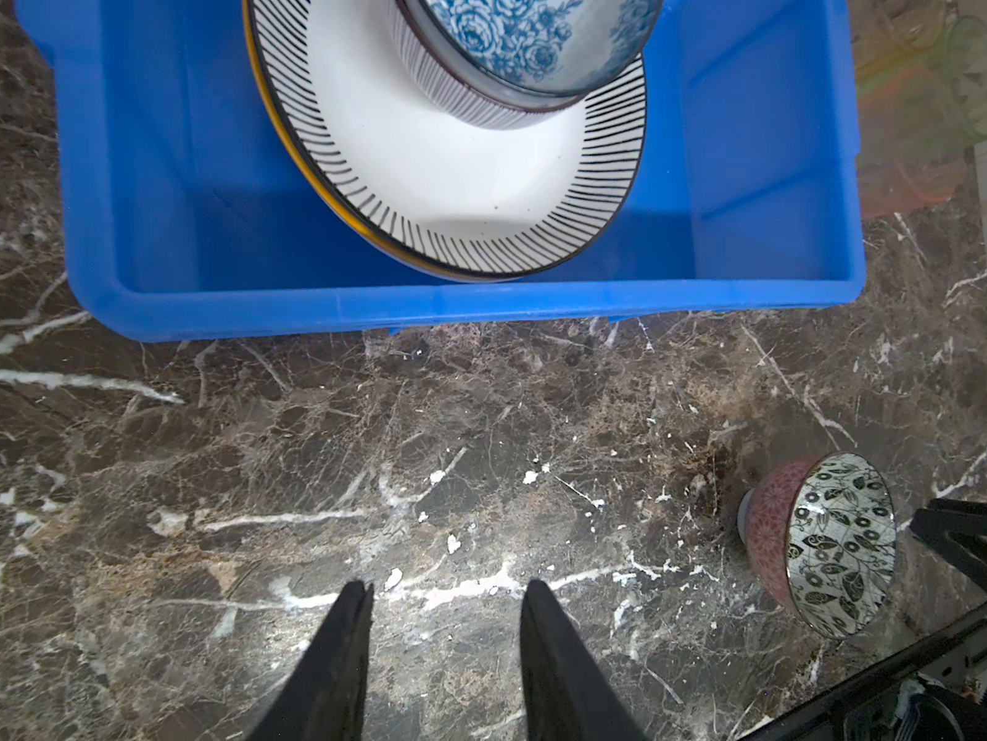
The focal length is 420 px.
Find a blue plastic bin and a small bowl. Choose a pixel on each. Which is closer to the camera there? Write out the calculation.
Blue plastic bin: pixel (188, 196), depth: about 19.9 cm
Small bowl: pixel (817, 531), depth: about 33.0 cm
Compare the depths: 19.9 < 33.0
Answer: blue plastic bin
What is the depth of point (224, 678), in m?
0.209
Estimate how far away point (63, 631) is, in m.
0.189
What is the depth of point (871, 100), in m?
0.296
